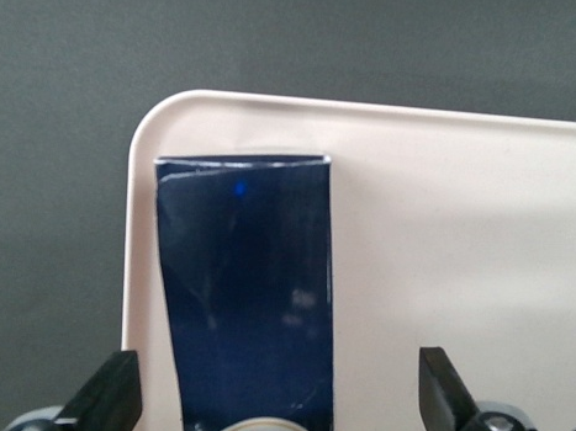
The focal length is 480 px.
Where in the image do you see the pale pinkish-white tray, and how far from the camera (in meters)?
[505, 239], 0.238 meters

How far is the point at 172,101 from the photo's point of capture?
226 millimetres

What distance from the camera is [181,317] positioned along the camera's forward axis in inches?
5.29

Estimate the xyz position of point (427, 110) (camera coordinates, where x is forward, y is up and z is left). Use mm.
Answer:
(226, 51, -67)

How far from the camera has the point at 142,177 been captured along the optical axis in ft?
0.759

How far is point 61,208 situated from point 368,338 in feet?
0.552

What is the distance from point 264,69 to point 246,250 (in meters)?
0.127

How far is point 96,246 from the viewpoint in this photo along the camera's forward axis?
0.247m

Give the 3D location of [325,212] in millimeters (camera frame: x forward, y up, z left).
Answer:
(136, 1, -11)

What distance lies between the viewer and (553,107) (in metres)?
0.229

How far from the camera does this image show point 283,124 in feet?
0.760

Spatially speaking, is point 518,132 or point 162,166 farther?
point 518,132

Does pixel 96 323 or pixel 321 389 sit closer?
pixel 321 389

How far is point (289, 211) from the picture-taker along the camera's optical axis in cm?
13.2

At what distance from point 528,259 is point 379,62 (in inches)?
4.93

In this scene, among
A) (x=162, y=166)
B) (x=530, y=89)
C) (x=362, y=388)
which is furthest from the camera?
(x=362, y=388)

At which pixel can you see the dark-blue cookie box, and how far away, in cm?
(246, 288), 13.3 cm

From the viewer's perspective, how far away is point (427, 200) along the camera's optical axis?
235 mm

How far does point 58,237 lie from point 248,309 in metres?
0.155
